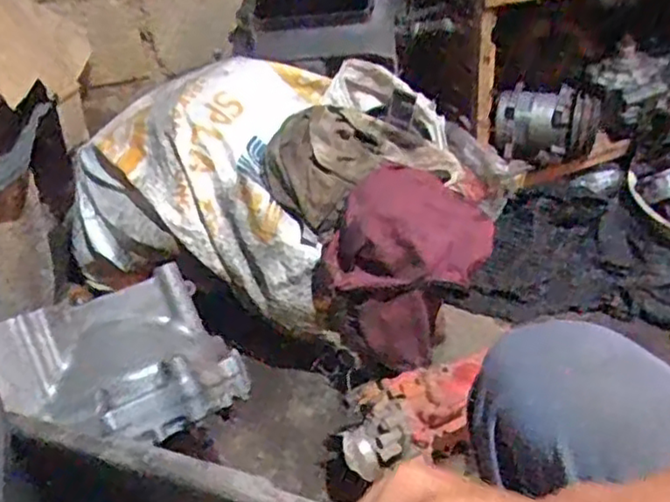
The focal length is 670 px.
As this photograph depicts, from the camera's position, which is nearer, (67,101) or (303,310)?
(303,310)

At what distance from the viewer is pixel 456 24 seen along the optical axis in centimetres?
119.4

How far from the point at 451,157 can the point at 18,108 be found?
701mm

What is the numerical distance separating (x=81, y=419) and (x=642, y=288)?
2.868ft

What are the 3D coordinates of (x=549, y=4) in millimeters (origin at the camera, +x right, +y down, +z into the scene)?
(373, -428, 1167)

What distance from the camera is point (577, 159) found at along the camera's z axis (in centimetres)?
129.8

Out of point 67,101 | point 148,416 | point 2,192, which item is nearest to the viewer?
point 148,416

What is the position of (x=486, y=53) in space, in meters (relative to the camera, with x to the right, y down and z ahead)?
(0.271, -0.352, 1.200)

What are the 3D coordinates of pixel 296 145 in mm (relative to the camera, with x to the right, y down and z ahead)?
(-55, -150, 955)

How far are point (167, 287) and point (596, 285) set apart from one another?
0.73 m

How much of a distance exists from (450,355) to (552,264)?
0.782ft

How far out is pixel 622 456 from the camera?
1.228 ft

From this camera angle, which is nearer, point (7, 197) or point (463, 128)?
point (7, 197)

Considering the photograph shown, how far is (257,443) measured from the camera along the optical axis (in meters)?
0.99

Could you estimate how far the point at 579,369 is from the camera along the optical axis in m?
0.39

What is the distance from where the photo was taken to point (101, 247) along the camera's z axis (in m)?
1.09

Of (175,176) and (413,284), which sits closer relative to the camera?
(413,284)

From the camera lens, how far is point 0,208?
1.10m

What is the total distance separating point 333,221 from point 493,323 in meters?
0.37

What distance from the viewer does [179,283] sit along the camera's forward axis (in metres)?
0.71

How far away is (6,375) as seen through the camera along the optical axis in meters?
0.61

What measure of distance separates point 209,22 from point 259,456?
0.92m

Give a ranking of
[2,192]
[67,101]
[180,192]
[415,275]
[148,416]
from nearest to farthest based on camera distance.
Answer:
[148,416] < [415,275] < [180,192] < [2,192] < [67,101]
